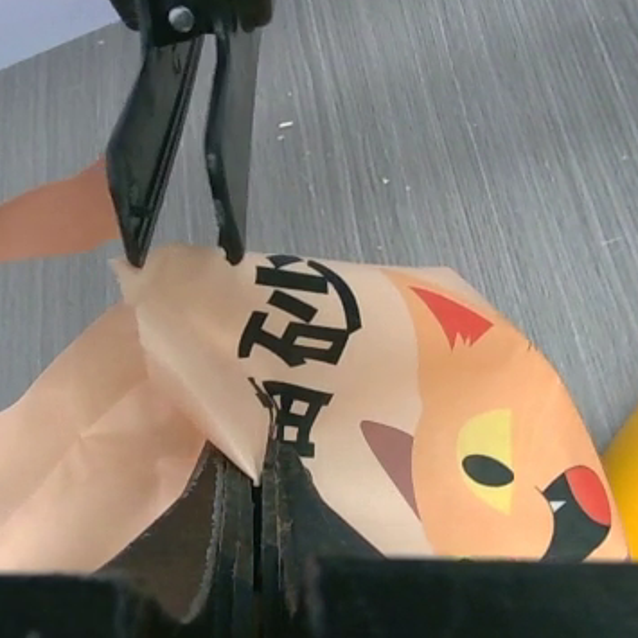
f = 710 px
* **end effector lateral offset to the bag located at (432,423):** 42 mm right.
